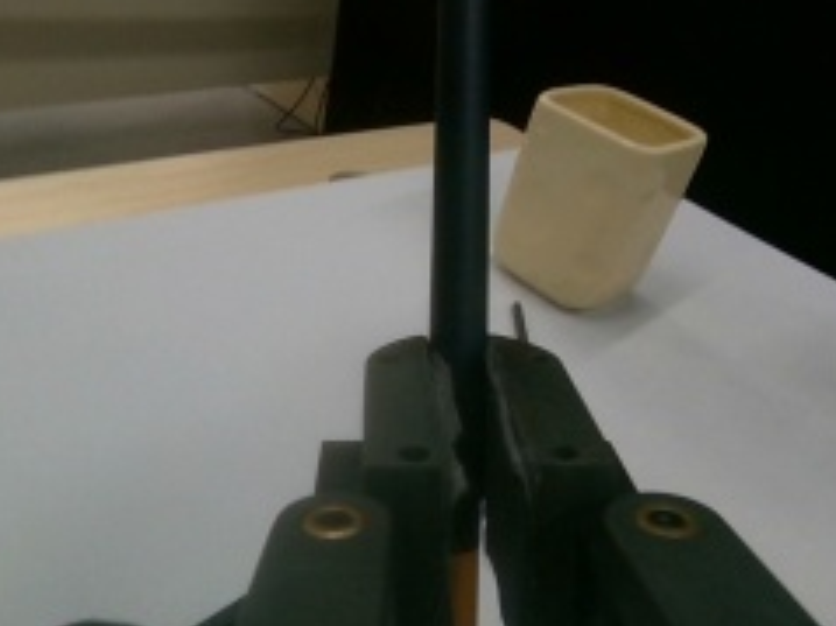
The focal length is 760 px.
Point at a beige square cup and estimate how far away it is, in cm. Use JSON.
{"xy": [610, 155], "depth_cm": 40.2}
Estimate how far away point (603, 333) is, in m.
0.453
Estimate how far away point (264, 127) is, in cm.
201.1
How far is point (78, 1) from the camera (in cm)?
139.6
